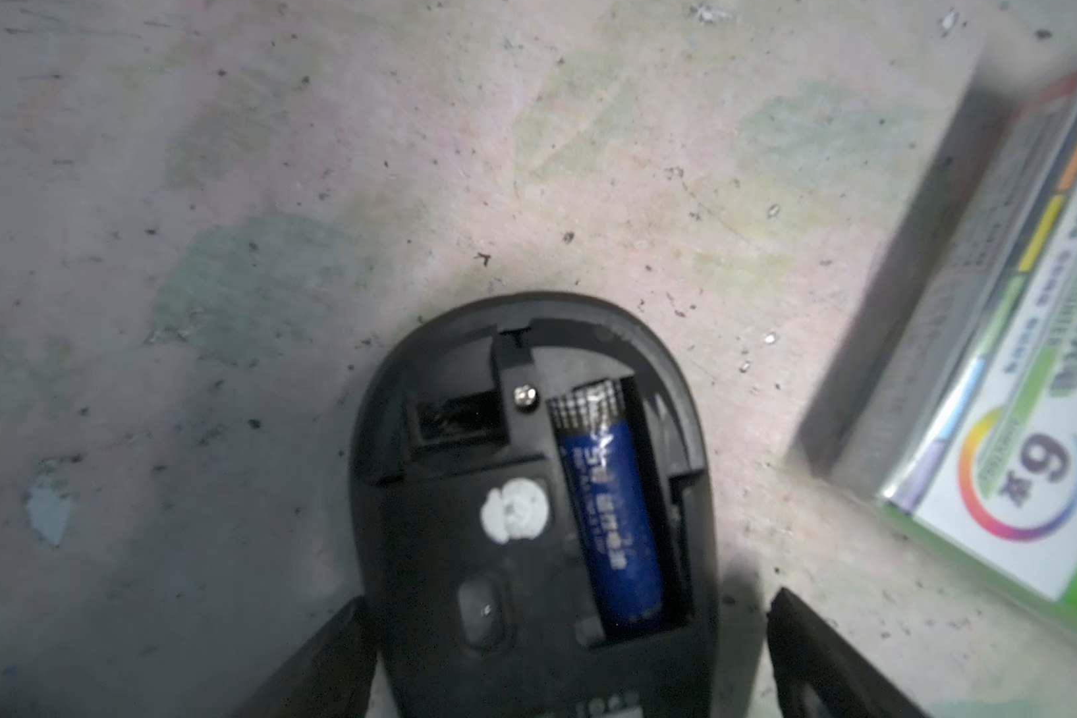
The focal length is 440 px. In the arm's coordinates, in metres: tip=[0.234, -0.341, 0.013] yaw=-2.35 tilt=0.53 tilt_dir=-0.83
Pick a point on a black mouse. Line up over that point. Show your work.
Black mouse: pixel (536, 474)
Going straight down, the gripper lands at: (572, 601)
Offset right in the image ≈ -0.007 m
Offset up in the image ≈ 0.030 m
Image right, in the arm's axes = (cos(yaw), sin(yaw)) = (cos(-2.35), sin(-2.35)) = (-0.703, -0.711)
Image up, in the arm's axes = (-sin(yaw), cos(yaw)) = (0.711, -0.703)
Move = offset right × image right + offset up × image up = -0.007 × (-0.703, -0.711) + 0.030 × (0.711, -0.703) = (0.026, -0.016) m
New position = tip + move = (0.234, -0.341) + (0.026, -0.016) = (0.260, -0.357) m
Length of the move = √(0.026² + (-0.016)²) = 0.031 m
Lined up before moving (within 0.02 m)? 0.031 ≥ 0.02, so no
